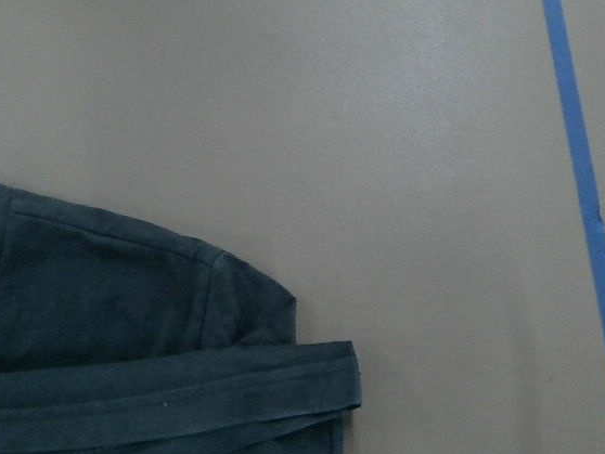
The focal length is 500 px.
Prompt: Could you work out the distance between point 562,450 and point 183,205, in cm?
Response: The distance is about 23.3 cm.

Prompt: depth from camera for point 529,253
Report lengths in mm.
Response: It's about 261 mm away.

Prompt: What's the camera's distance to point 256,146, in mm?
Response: Roughly 288 mm.

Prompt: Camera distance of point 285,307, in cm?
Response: Looks like 26.7 cm.

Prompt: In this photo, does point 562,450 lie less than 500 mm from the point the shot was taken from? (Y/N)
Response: Y

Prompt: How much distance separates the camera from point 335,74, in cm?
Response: About 29.1 cm.

